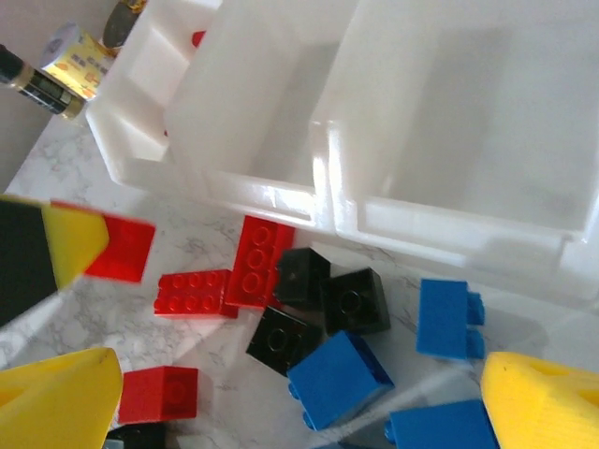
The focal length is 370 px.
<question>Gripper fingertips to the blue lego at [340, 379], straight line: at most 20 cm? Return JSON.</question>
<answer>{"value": true}</answer>
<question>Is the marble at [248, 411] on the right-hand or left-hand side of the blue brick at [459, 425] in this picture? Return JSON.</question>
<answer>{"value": "left"}</answer>
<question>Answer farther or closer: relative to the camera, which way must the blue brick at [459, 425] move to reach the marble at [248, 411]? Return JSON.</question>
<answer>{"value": "farther"}</answer>
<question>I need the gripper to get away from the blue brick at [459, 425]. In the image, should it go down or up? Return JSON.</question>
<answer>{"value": "up"}</answer>
